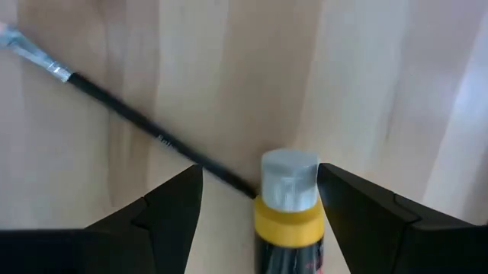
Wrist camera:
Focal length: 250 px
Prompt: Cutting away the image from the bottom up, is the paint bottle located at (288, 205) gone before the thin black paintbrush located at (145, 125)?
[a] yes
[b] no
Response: a

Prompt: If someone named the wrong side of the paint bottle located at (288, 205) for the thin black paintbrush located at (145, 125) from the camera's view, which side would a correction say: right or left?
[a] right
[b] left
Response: b

